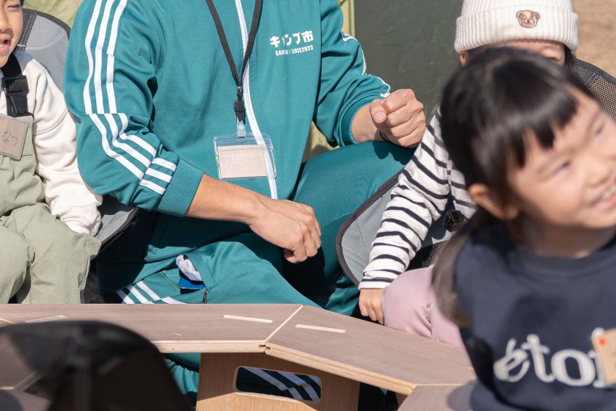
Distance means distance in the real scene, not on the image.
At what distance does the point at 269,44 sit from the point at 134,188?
2.45 ft

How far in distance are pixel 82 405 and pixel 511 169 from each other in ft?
2.93

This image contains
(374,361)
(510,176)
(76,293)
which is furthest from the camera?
(76,293)

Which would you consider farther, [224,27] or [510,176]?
[224,27]

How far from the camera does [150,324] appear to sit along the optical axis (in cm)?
557

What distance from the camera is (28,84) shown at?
6729mm

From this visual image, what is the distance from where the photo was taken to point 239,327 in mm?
5590

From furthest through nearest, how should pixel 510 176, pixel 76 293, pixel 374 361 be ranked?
pixel 76 293
pixel 374 361
pixel 510 176

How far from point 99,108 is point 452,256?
235 centimetres

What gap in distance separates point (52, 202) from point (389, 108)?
2.79ft

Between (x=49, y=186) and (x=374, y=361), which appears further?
(x=49, y=186)

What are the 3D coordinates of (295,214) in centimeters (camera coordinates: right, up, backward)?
(-3, -2, -640)

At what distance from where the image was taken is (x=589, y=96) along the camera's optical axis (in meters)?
3.99

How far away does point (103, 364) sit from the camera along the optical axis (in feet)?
11.0

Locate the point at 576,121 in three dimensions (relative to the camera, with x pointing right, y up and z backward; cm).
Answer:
(38, 12, -390)

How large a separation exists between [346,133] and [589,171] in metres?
3.33

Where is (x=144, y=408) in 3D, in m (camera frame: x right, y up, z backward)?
(-0.21, -0.27, -3.62)

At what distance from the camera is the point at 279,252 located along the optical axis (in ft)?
22.6

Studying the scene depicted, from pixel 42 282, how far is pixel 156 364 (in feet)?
9.38

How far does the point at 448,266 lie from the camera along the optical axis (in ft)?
14.1

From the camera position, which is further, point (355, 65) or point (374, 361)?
point (355, 65)

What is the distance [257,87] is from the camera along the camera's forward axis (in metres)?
6.94

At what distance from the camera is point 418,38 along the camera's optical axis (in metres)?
9.45
